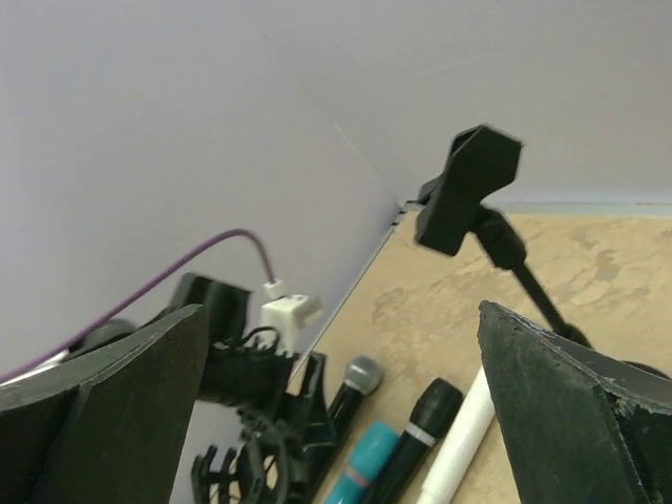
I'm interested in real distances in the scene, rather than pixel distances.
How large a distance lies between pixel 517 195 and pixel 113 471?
69.4cm

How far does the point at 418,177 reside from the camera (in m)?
0.823

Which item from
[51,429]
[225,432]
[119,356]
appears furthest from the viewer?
[225,432]

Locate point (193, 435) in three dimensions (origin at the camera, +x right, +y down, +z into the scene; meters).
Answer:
(-0.232, 0.299, 0.740)

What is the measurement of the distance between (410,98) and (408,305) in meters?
0.307

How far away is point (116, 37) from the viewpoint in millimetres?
637

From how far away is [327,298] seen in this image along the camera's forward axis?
86.3 cm

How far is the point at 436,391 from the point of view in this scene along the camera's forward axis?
0.511 metres

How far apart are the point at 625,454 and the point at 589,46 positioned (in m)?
0.482

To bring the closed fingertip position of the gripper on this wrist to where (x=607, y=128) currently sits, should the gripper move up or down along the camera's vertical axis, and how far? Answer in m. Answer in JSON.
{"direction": "up", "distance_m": 0.167}

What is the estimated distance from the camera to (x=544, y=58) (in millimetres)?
481

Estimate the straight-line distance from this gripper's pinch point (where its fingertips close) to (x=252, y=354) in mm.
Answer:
343

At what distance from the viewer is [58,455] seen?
0.237 feet

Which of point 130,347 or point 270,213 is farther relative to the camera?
point 270,213

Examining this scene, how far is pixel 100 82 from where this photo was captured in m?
0.631

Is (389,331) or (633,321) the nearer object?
(633,321)

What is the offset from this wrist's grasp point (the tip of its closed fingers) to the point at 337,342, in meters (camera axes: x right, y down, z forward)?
(0.002, 0.122, 0.606)

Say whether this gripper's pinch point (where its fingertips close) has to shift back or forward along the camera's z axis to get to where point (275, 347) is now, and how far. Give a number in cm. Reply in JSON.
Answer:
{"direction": "forward", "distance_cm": 35.4}

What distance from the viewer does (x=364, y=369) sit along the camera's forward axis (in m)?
0.617

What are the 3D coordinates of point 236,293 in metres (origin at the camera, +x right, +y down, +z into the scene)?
(-0.098, 0.041, 0.451)

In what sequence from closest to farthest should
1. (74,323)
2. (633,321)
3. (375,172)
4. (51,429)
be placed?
(51,429)
(633,321)
(74,323)
(375,172)

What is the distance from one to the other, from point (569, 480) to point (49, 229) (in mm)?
683

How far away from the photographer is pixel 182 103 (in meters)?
0.693

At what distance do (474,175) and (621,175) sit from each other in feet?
1.341

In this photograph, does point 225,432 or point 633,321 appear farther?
point 225,432

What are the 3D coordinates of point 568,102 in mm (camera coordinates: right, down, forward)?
(263, -169, 508)

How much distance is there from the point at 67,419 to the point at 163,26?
0.723 meters
